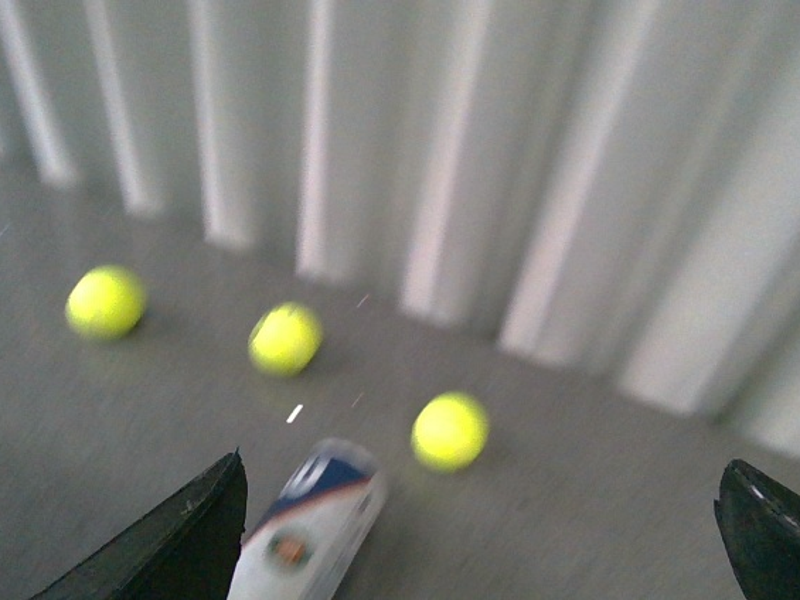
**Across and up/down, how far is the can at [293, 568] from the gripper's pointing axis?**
0.092 m left / 0.226 m down

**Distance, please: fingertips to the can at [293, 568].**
around 0.291 m

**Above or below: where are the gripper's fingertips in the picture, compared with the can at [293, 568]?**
above

